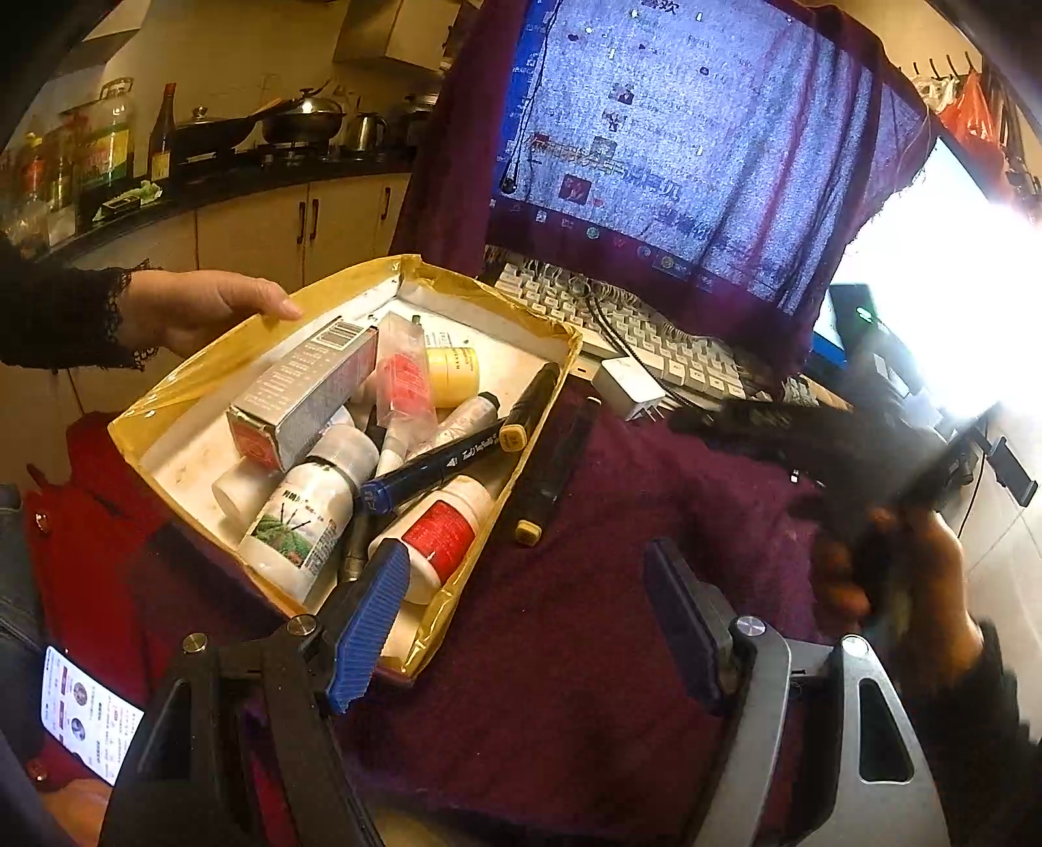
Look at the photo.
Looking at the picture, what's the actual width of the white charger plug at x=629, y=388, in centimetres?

Close to 5.2 centimetres.

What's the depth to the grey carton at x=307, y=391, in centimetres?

Approximately 14.6 centimetres.

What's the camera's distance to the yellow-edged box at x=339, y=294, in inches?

It's roughly 10.7 inches from the lens.

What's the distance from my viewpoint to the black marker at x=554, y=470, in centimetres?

Estimated at 23.1 centimetres.

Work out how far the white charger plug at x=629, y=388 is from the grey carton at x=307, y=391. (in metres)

Straight line: 0.235 metres.

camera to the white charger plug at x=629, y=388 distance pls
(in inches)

12.0 inches.

